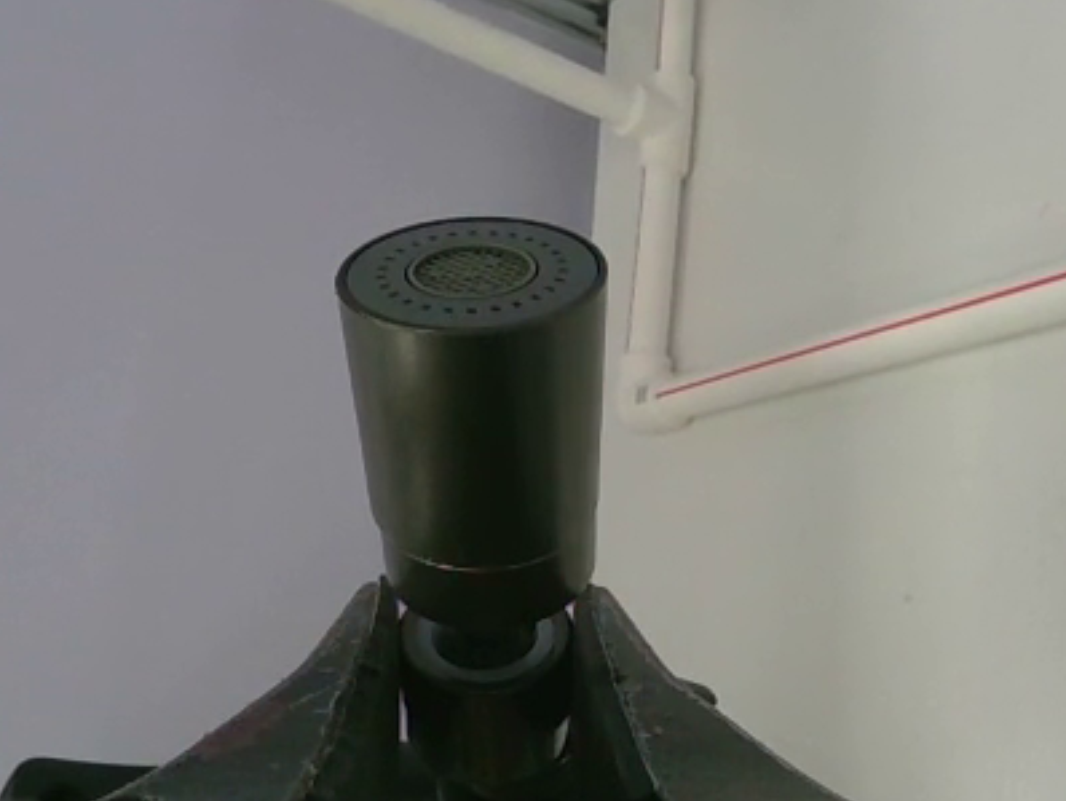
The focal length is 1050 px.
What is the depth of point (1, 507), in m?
0.62
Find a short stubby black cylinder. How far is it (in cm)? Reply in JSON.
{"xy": [472, 312], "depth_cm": 10.1}
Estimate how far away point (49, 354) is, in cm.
64.8
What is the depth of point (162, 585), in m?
0.67
